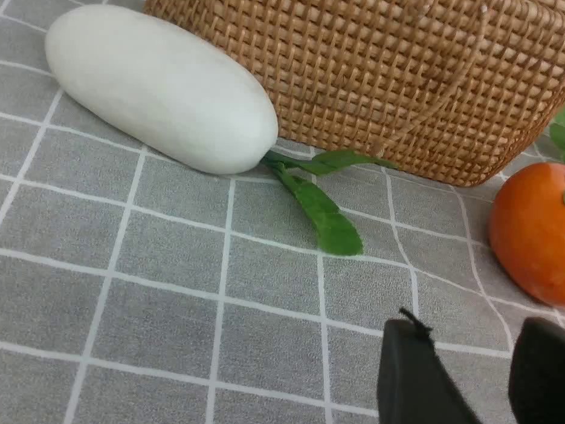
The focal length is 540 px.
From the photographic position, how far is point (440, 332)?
29.1cm

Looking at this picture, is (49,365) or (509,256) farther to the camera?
(509,256)

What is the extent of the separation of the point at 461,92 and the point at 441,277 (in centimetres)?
10.5

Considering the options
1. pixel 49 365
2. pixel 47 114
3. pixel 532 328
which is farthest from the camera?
pixel 47 114

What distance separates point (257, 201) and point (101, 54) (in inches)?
4.42

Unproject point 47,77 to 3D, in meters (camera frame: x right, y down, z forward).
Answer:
(-0.136, -0.078, 0.313)

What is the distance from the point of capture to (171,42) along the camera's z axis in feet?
0.92

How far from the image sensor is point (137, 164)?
292 mm

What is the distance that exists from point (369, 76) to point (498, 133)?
0.09m

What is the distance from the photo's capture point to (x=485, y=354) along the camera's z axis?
0.960ft

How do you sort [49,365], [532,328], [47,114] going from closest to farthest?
[532,328]
[49,365]
[47,114]

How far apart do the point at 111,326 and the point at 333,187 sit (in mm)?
169

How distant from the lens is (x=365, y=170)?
0.37 m

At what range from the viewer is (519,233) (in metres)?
0.31

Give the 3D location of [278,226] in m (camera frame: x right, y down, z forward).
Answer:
(-0.002, 0.008, 0.300)

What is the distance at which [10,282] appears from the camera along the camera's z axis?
0.712ft

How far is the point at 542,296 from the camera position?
319 millimetres

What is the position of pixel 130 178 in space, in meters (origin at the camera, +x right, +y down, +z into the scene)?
(-0.079, -0.017, 0.282)

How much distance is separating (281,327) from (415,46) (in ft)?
0.52

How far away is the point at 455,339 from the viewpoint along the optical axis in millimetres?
292

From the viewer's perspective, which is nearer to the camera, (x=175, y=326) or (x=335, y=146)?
(x=175, y=326)

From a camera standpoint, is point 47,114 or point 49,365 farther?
point 47,114

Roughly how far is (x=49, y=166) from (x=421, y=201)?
23.2cm
